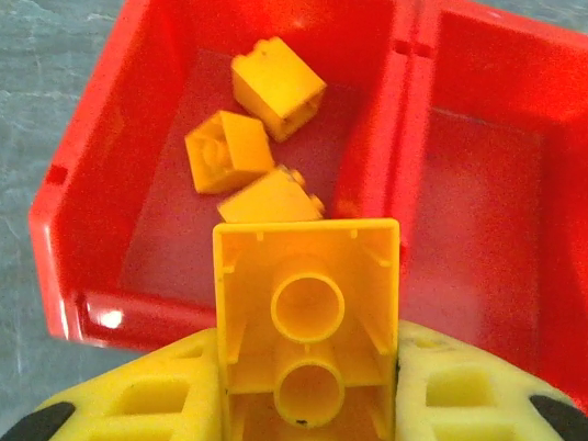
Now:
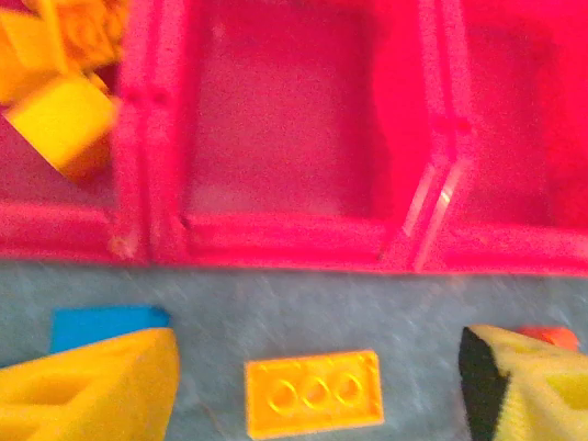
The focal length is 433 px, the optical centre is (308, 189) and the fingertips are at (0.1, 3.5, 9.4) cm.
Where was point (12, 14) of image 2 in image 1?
[229, 113]
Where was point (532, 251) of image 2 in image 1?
out of view
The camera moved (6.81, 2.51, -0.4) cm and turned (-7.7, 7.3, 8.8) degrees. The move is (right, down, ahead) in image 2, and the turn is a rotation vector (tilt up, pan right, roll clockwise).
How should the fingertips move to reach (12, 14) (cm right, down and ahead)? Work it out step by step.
Same point in image 1: (229, 113)
Lens distortion: small
Corrected for the turn = (229, 113) rotated by (7.7, -7.3, -8.8) degrees = (151, 66)
Disparity in x = 151 − 12 = 139 px
Pixels from centre = 151 − 308 = -157 px
Depth = (focal length × move right − pixels from centre × move ahead) ÷ disparity = (433 × 6.81 − (-157) × (-0.4)) ÷ 139 = (2948.73 − 62.8) ÷ 139 = 2885.93 ÷ 139 = 20.8 cm
Right of the camera ≈ -14.4 cm
Down from the camera ≈ -8.5 cm
From the fingertips = (right, down, depth) − fingertips = (-14.4, -8.5, 20.8) − (0.1, 3.5, 9.4) = (-14.5, -12.0, 11.4) cm
If I closed now, would that point be between the fingertips? no
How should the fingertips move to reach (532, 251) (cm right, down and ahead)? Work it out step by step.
Same point in image 1: out of view, so can't triangulate
Depth by eye ≈ 21.9 cm
Right of the camera ≈ 11.5 cm
Down from the camera ≈ 3.2 cm
From the fingertips = (right, down, depth) − fingertips = (11.5, 3.2, 21.9) − (0.1, 3.5, 9.4) = (11.4, -0.3, 12.5) cm
If I closed now, would that point be between the fingertips? no
